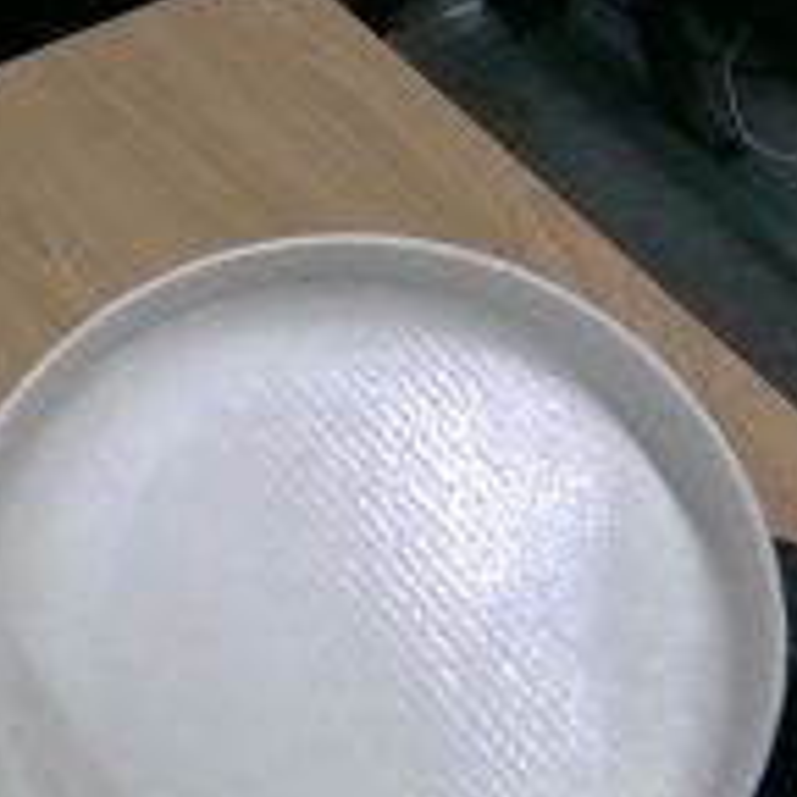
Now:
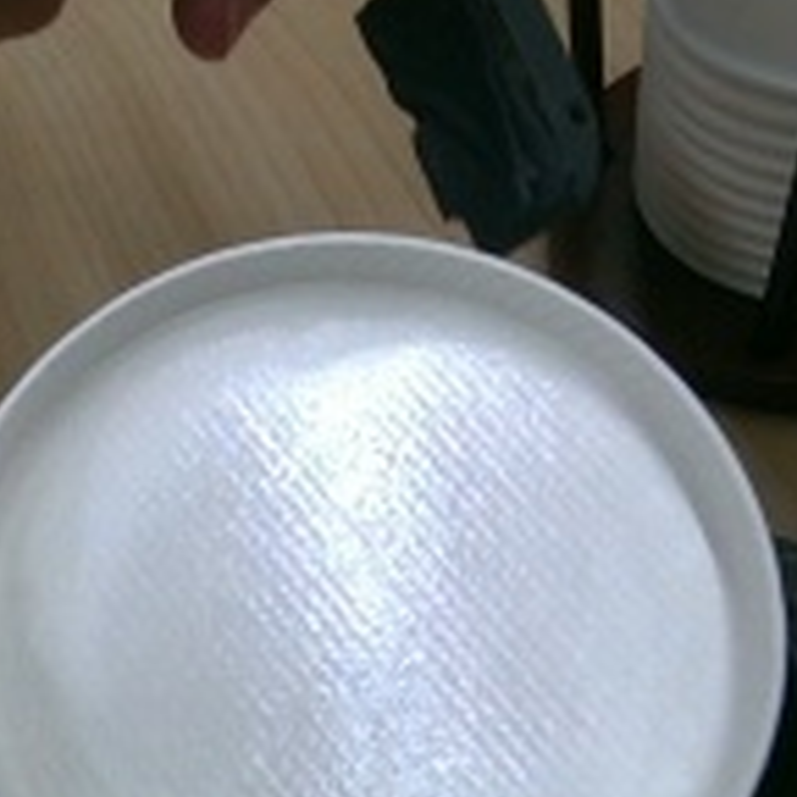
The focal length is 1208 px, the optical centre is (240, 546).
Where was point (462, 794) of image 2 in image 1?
moved
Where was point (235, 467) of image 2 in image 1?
moved
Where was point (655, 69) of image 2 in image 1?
out of view
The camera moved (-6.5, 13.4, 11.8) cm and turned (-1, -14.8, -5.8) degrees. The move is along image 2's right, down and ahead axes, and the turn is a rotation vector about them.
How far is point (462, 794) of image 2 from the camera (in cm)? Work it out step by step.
Same point in image 1: it moved, so can't triangulate
Depth by eye ≈ 7.3 cm
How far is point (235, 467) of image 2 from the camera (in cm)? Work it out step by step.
Same point in image 1: it moved, so can't triangulate
Depth by eye ≈ 8.3 cm
